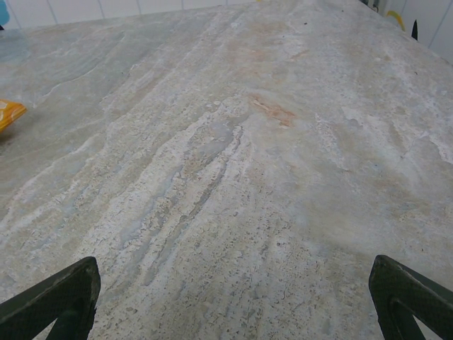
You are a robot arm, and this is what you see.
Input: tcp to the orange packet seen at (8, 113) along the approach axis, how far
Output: approximately 0.142 meters
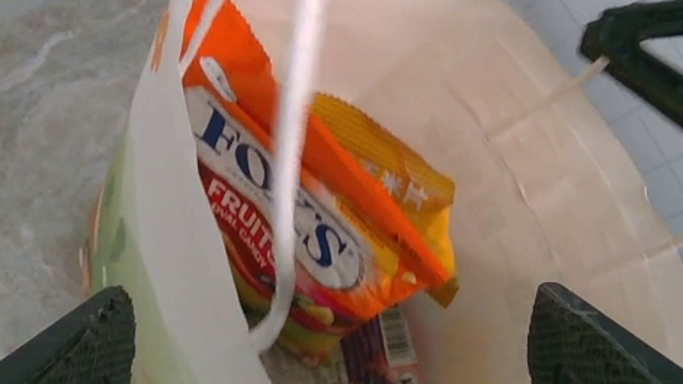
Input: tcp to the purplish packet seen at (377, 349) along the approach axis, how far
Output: approximately 0.140 meters
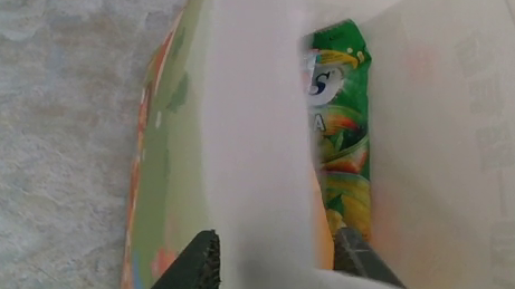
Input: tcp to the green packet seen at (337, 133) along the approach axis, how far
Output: approximately 0.168 meters
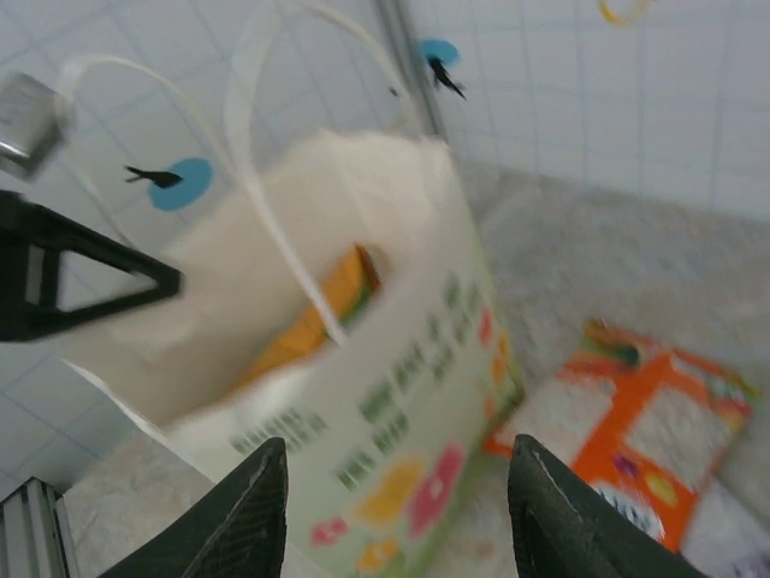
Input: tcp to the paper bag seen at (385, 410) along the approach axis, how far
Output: approximately 0.101 meters
